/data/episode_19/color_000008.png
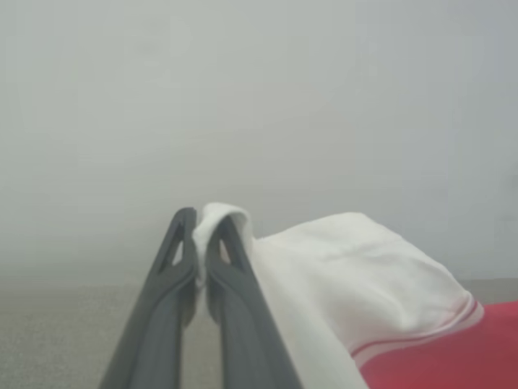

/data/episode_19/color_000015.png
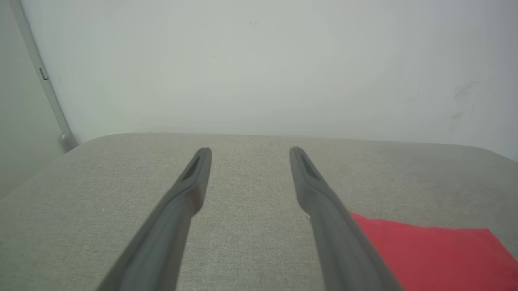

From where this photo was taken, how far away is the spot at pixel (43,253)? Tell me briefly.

210 millimetres or so.

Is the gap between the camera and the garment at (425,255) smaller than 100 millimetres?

no

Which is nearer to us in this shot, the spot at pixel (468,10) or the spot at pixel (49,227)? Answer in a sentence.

The closer one is the spot at pixel (49,227).

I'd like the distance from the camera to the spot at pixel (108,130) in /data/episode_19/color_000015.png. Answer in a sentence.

The depth is 719 millimetres.

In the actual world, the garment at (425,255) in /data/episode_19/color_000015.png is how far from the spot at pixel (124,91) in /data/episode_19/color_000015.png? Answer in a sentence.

That's roughly 815 millimetres.

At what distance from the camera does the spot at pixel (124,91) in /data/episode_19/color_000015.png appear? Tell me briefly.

648 millimetres.

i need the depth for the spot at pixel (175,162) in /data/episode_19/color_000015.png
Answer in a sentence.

It's 371 millimetres away.

